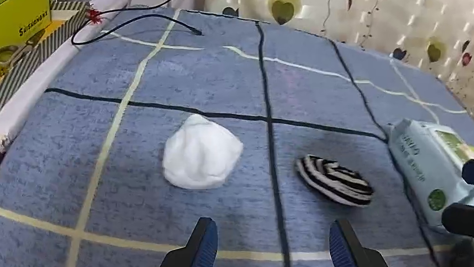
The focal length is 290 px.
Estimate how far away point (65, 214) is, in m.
0.178
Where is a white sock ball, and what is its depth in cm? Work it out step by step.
Location: (201, 152)
Edges: (181, 188), (217, 123)
Size in pixels = sqrt((217 - 181)**2 + (188 - 123)**2) = 74 px
Real size ~ 5.6 cm
Distance from the camera = focal length * real size / size in pixels = 290 * 5.6 / 74 = 21.9 cm
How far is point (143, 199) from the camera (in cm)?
21.2
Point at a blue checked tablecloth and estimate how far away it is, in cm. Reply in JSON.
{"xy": [125, 166], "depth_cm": 22.8}
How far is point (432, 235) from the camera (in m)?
0.270
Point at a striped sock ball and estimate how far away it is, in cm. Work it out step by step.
Location: (333, 179)
Edges: (296, 162), (371, 200)
Size in pixels = sqrt((371 - 296)**2 + (200 - 162)**2) = 84 px
Real size ~ 8.0 cm
Distance from the camera = focal length * real size / size in pixels = 290 * 8.0 / 84 = 27.6 cm
